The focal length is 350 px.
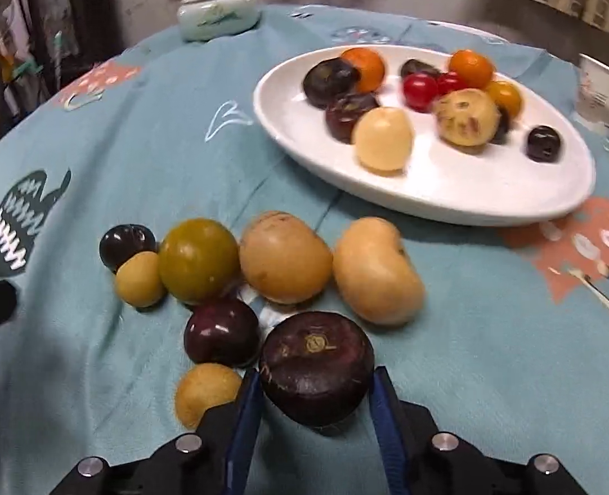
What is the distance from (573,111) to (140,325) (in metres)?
0.467

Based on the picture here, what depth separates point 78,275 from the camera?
0.173 meters

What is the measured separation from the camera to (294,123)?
24.0 centimetres

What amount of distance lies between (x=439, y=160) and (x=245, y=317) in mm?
167

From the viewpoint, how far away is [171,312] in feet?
0.510

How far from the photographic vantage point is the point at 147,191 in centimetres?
21.7

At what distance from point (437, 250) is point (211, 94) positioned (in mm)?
262

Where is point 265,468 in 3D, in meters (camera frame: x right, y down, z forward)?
(-0.015, 0.080, 0.108)

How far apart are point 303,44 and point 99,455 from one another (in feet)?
1.518

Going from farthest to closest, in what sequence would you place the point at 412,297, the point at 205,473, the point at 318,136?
the point at 318,136 → the point at 412,297 → the point at 205,473

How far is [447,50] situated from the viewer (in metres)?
0.395

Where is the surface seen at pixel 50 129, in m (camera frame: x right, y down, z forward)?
(-0.304, -0.153, 0.318)

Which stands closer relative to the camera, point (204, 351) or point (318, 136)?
point (204, 351)

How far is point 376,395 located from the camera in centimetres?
10.1

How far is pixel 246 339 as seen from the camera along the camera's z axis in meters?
0.127

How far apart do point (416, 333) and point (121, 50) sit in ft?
5.900

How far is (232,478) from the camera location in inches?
2.49

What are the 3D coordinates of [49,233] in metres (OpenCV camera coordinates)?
(-0.173, -0.015, 0.189)

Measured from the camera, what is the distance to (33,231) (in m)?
0.205

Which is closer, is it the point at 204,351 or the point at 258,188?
the point at 204,351

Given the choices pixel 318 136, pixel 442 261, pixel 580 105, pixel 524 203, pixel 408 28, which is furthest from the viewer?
pixel 408 28

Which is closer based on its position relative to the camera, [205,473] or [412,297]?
[205,473]

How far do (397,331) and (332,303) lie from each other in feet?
0.103
